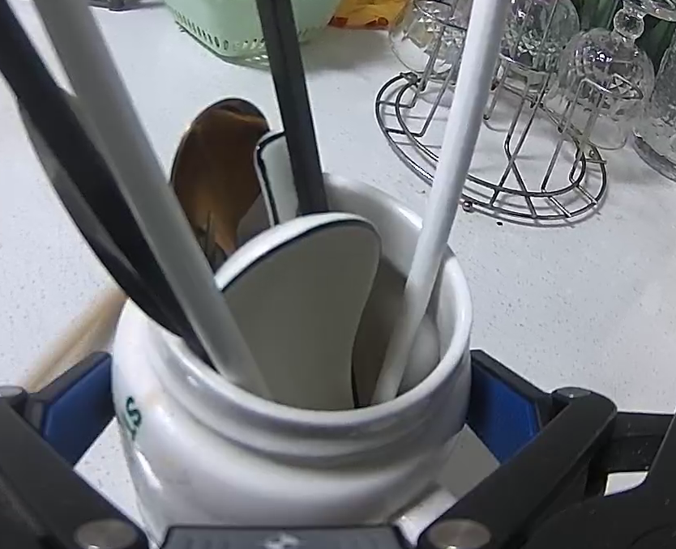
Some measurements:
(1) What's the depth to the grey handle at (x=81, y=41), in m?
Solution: 0.057
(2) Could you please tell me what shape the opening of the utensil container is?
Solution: Round
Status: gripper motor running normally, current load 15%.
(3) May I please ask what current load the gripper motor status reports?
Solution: The reported current load is 15%.
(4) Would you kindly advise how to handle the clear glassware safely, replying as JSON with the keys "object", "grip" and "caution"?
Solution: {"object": "clear glassware", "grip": "gentle and steady", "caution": "Avoid knocking it against the metal rack, as glass can chip or break."}
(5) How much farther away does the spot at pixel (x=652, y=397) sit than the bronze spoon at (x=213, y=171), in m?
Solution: 0.166
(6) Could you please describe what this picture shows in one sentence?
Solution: A gripper is positioned around a white jar filled with utensils on a pale speckled countertop, with a wire rack, clear glassware and a green basket in the background.
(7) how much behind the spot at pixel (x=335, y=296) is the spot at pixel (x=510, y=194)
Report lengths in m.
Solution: 0.250
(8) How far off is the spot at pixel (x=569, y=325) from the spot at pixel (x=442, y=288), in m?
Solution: 0.207
